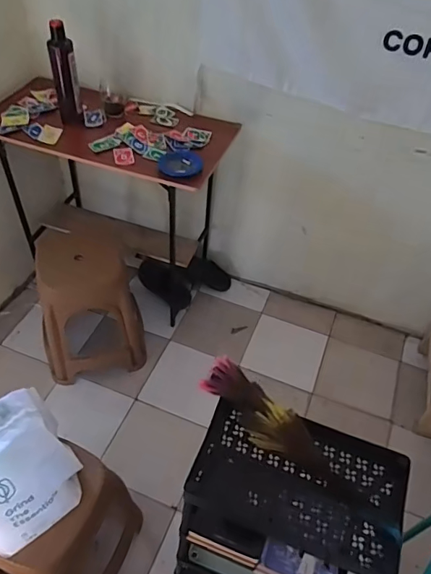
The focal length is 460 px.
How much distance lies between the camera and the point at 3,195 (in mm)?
1750

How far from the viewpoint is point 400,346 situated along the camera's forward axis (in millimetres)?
1880

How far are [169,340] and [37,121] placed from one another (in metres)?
0.903

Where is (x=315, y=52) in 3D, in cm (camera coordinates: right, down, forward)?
(28.4, -66.6, 136.7)

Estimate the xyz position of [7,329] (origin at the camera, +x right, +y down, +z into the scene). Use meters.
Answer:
(-0.835, 0.173, 1.824)

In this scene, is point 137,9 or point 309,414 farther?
point 309,414

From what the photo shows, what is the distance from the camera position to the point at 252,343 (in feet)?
6.098

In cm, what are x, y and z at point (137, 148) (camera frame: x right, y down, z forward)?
(-24.5, -42.8, 145.7)

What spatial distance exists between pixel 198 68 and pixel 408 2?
0.610 m

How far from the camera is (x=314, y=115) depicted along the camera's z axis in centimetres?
150.6

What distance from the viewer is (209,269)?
203.4 centimetres

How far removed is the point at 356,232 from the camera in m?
1.779

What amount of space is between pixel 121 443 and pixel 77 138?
3.320 feet

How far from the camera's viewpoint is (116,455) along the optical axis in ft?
4.991

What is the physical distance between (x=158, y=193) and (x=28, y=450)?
130.7 cm

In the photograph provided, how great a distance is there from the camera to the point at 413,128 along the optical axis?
1.411m

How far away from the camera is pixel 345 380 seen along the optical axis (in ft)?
5.825

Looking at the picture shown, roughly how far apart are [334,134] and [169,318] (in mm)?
913

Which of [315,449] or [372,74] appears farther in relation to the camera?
[372,74]

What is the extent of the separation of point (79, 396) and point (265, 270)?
93.0 centimetres

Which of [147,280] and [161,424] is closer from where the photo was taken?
[161,424]

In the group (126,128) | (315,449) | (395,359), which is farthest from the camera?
(395,359)

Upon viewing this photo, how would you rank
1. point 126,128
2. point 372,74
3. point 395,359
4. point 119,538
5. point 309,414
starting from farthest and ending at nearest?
point 395,359, point 309,414, point 126,128, point 372,74, point 119,538
